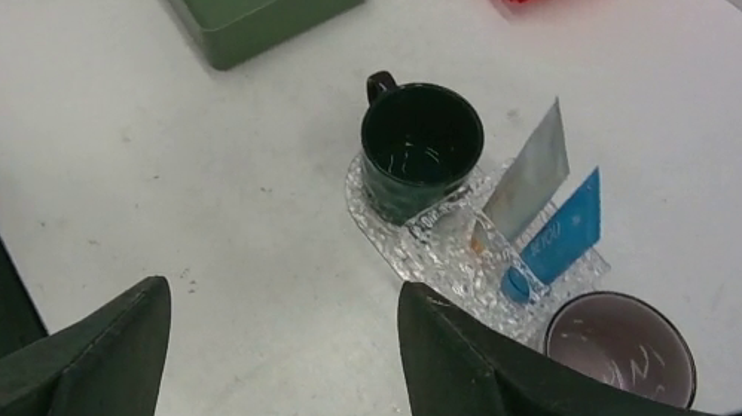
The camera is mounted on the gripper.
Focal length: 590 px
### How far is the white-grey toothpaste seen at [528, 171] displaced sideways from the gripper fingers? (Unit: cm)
Approximately 14.5 cm right.

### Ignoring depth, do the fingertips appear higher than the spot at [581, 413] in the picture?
Yep.

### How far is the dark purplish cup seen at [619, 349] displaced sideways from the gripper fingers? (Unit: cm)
Approximately 23.0 cm right.

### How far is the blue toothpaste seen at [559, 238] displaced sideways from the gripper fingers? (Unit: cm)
Approximately 16.4 cm right.

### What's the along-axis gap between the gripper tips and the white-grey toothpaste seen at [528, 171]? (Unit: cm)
Still 16.8 cm.

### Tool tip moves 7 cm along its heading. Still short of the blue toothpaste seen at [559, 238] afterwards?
Yep

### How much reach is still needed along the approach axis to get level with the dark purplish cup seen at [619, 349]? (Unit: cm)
Still 11.0 cm.

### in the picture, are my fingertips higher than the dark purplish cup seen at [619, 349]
Yep.

